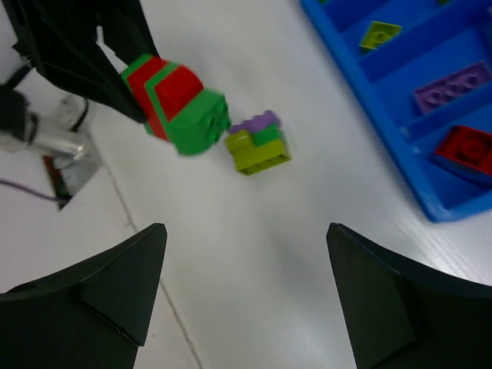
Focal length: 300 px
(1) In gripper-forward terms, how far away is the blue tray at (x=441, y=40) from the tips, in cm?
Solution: About 23.9 cm, forward only.
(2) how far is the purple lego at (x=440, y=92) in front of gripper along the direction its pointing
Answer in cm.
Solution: Roughly 17.8 cm ahead of the tips.
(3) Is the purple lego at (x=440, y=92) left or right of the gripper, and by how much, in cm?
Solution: Roughly 18.8 cm to the right for the purple lego at (x=440, y=92).
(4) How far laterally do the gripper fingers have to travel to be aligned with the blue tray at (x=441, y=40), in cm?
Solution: 20.4 cm to the right.
